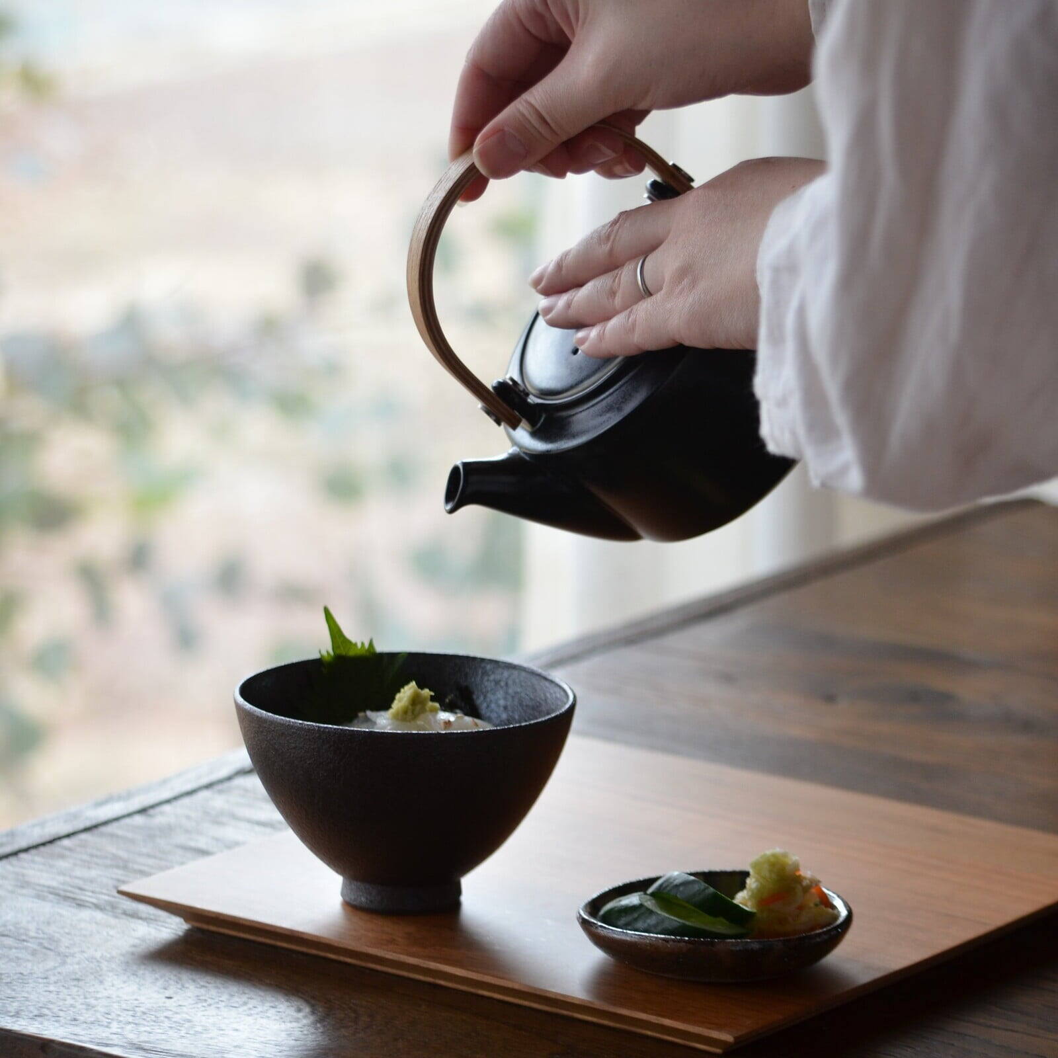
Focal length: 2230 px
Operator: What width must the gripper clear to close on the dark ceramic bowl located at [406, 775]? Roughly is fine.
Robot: ~0.11 meters
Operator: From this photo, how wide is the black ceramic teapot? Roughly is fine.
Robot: ~0.16 meters
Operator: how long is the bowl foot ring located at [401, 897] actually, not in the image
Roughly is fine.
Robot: ~0.04 meters
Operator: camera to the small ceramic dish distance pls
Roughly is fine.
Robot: ~0.78 meters
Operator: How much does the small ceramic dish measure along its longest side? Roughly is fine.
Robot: ~0.09 meters
